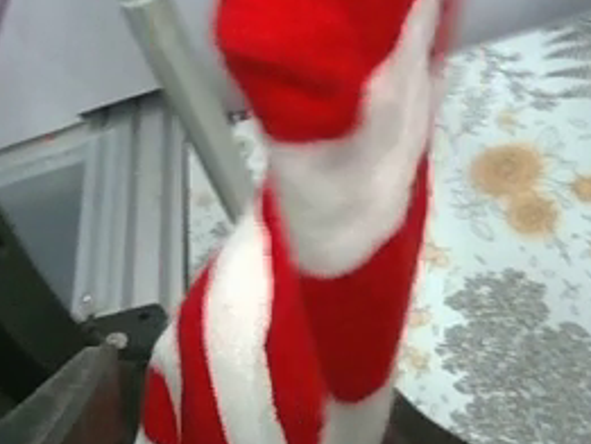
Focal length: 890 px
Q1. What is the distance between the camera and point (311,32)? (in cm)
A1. 7.4 centimetres.

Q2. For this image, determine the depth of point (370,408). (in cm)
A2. 9.5 centimetres.

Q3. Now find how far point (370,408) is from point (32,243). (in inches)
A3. 25.6 inches.

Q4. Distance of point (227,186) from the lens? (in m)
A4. 0.502 metres.

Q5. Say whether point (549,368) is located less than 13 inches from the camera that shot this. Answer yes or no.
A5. No.

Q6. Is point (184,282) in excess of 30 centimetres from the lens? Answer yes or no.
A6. Yes.

